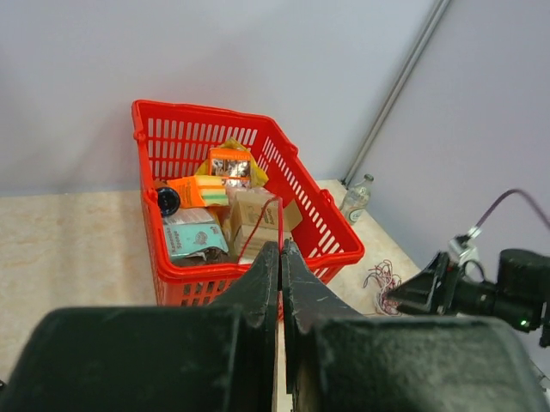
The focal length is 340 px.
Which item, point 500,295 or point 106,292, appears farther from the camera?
point 106,292

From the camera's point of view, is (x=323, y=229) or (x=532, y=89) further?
(x=532, y=89)

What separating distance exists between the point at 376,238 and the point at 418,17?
62.2 cm

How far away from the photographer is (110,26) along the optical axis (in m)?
0.592

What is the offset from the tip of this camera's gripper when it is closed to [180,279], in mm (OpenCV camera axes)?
(-120, 68, 253)

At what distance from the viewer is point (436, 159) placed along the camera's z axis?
3.134 ft

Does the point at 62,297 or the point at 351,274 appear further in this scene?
the point at 351,274

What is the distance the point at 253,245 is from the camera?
601mm

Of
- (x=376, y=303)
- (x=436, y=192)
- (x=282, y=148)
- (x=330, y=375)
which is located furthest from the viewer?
(x=436, y=192)

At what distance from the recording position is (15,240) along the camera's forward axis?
61.6cm

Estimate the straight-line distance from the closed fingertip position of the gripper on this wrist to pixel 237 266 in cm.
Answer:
28.7

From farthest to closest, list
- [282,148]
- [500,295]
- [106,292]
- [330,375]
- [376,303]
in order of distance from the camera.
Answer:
1. [376,303]
2. [282,148]
3. [106,292]
4. [500,295]
5. [330,375]

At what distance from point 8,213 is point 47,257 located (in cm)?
14.3

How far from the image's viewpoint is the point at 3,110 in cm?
59.8

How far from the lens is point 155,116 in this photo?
27.37 inches

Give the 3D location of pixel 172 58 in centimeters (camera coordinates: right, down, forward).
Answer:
(-21.9, -30.2, 68.1)

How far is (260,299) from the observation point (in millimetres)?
84

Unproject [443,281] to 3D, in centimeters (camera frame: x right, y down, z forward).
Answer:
(26.4, 12.1, 53.5)

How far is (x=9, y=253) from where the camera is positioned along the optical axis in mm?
593

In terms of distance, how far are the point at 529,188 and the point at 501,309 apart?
0.428 metres

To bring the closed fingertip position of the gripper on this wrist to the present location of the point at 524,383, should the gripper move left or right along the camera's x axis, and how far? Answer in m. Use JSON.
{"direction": "right", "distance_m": 0.021}

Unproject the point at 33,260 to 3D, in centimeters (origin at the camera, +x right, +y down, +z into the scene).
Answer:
(-44.2, 9.7, 59.8)

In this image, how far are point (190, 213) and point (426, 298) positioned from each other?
0.449 m

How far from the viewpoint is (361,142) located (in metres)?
1.153

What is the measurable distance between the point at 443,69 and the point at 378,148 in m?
0.302

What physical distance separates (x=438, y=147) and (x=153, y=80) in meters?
0.764

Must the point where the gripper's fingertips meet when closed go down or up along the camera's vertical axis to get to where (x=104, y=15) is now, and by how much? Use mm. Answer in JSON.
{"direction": "up", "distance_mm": 352}
